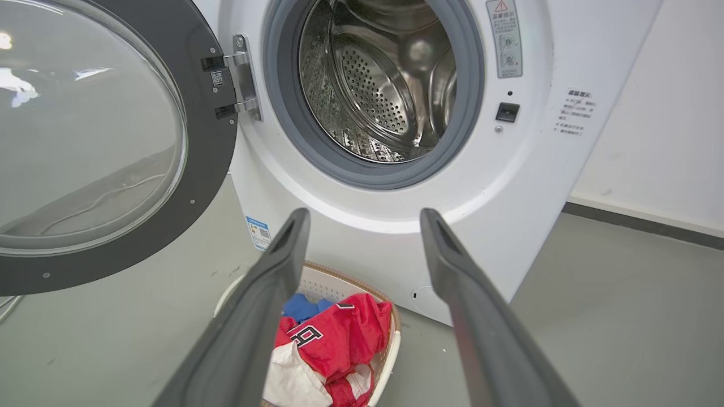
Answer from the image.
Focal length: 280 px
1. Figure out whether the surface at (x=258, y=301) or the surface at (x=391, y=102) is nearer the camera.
surface at (x=258, y=301)
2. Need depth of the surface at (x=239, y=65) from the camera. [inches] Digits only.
18
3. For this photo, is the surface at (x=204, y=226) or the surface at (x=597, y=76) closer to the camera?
surface at (x=597, y=76)
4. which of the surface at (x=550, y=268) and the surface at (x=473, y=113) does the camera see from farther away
surface at (x=550, y=268)
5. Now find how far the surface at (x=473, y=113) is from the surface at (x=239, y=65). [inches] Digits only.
15
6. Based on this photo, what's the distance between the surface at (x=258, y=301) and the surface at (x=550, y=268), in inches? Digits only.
35
